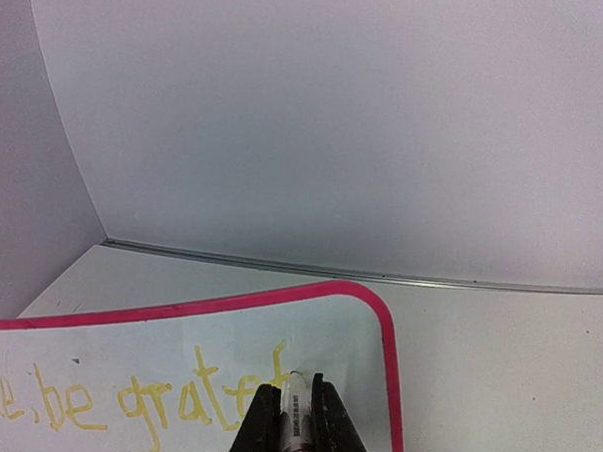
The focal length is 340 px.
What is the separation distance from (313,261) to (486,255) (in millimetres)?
288

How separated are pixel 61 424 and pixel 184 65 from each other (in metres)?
0.49

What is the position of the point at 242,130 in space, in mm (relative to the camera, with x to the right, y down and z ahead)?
(-88, -144, 501)

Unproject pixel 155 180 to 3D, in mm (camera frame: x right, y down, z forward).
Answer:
(-283, -89, 626)

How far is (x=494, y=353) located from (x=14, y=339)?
1.563 feet

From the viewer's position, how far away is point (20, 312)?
0.57m

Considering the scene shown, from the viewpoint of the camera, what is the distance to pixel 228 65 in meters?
0.45

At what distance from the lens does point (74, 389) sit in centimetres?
15.4

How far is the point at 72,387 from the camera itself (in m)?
0.15

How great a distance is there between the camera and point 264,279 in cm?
56.4

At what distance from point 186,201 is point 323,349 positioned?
0.54 meters

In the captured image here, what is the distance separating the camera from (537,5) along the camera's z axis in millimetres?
271

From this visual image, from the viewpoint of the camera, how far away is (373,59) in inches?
15.02

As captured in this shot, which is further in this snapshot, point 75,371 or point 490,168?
point 490,168

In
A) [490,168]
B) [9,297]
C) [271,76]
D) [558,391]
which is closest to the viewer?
[558,391]

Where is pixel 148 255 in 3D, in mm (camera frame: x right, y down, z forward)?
(-324, 62, 677)

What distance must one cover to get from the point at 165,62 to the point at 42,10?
392 millimetres

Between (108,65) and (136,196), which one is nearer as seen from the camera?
(108,65)

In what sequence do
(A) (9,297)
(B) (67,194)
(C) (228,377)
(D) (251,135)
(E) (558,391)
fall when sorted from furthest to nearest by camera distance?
1. (B) (67,194)
2. (A) (9,297)
3. (D) (251,135)
4. (E) (558,391)
5. (C) (228,377)

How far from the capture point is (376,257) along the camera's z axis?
543 millimetres

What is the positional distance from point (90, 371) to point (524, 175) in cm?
49.3

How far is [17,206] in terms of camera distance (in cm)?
56.5

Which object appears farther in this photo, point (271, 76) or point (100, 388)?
point (271, 76)
